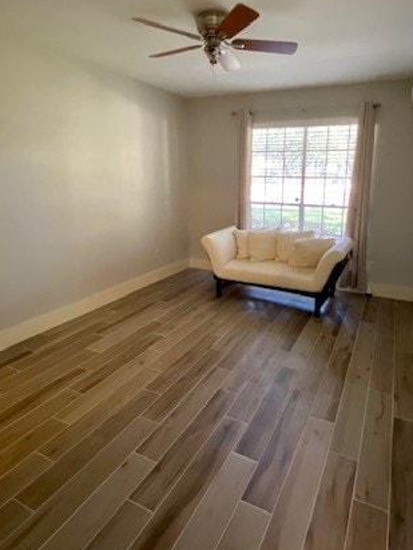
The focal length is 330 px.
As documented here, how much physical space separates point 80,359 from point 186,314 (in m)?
1.13

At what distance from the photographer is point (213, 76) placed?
11.3 feet

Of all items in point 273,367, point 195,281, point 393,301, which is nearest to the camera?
point 273,367

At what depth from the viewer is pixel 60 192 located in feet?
10.5

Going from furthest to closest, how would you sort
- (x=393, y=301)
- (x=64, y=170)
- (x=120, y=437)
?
1. (x=393, y=301)
2. (x=64, y=170)
3. (x=120, y=437)

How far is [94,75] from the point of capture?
3.22 metres

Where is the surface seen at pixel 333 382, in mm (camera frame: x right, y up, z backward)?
(935, -760, -2405)

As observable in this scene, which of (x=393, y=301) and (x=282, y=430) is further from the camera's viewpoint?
(x=393, y=301)

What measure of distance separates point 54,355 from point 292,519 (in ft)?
7.01

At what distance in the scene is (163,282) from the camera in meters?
4.60

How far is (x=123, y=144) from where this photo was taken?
3.75 m

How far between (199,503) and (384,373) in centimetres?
166

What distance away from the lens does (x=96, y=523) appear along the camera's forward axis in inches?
61.3

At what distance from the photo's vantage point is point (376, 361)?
103 inches

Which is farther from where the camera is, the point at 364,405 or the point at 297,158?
the point at 297,158

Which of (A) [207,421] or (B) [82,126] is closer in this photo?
(A) [207,421]

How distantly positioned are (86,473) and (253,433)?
0.90 m

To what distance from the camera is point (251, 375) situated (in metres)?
2.50

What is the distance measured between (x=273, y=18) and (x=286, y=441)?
2.73 meters

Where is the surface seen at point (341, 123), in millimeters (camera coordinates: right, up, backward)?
(1666, 1879, -3686)

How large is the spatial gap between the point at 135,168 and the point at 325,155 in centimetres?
240

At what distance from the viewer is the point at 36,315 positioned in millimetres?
3228

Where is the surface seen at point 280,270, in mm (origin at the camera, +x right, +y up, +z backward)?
(833, 79, -3580)
